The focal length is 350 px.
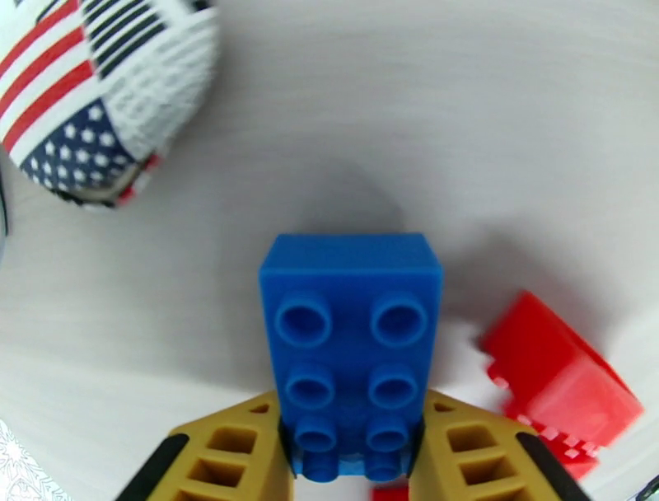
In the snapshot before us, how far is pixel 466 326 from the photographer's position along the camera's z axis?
0.085m

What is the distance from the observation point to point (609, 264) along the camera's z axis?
80mm

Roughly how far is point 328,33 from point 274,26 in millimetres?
12

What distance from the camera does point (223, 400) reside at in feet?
0.311

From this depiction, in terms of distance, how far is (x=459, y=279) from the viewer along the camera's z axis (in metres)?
0.080

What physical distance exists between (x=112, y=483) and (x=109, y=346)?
0.132 m

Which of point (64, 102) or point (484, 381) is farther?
point (484, 381)

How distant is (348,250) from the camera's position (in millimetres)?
62

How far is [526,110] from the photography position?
6.6 cm

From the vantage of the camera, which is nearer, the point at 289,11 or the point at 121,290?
the point at 289,11

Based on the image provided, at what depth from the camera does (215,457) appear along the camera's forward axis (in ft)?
0.184

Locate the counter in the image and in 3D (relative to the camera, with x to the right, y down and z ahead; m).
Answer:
[494,124], at (0.035, -0.027, 0.068)

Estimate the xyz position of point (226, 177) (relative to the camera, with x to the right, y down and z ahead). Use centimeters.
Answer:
(-2.4, -1.5, 7.2)

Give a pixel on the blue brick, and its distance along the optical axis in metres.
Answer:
(350, 346), 0.058 metres

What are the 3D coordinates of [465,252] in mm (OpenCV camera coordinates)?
(30, 1, 78)

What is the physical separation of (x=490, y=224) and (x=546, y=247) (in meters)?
0.019

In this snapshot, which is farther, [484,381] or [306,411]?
[484,381]

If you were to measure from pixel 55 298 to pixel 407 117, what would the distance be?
12.0cm

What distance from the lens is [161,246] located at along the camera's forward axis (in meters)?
0.077
